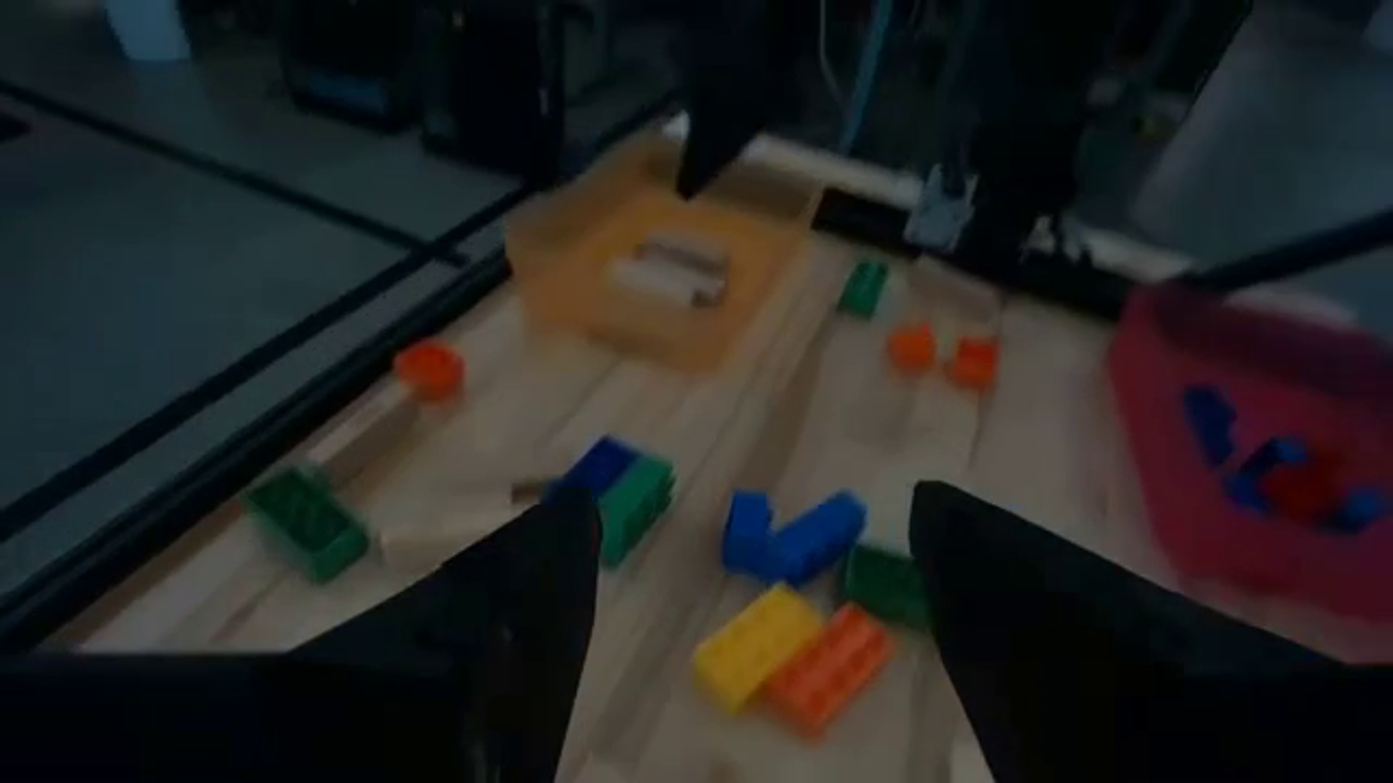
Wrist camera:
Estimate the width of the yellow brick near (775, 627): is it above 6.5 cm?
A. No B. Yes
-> A
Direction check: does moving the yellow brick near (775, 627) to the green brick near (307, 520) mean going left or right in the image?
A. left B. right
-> A
